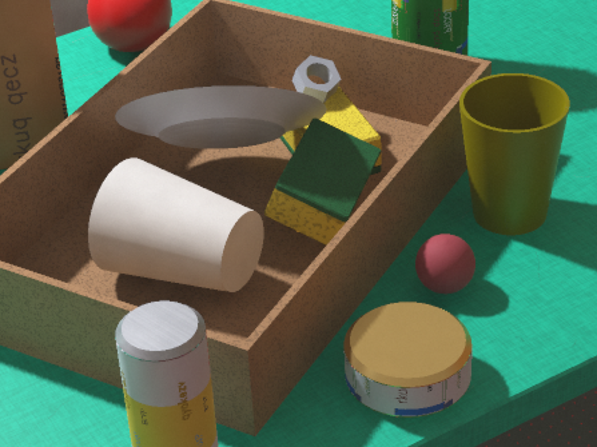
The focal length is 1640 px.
> Guess how far the spot at x=38, y=82 is from the lens. Use centimetres. Roughly is fine.
129
> I'm trying to tell which is farther from the camera, the sponge near x=322, y=182 or the spot at x=111, y=42.
spot at x=111, y=42
> How far back from the lens is the cup near x=509, y=155? Use centimetres. Roughly is fine.
118
> How far away from the viewer does the spot at x=458, y=6 sit? Use centimetres. Roughly is fine.
135
> is the can near x=170, y=404 nearer to camera compared to the spot at x=226, y=318
Answer yes or no.
Yes.
> Work out how far the spot at x=572, y=132 is from the camera's viewpoint. Use centimetres. Roughly is fine.
133
> What depth does the camera see the spot at x=146, y=150 at? Use centimetres. Roughly is fine.
134
> Can you tell if the spot at x=412, y=75 is more than 100 cm away from the camera? Answer yes or no.
Yes.
